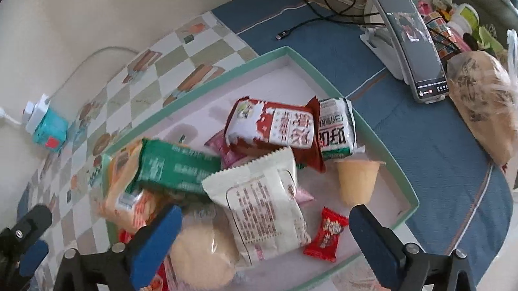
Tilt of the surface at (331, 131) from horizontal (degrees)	27
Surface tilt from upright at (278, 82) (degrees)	88
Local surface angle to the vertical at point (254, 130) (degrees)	81
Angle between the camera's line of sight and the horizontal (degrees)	62
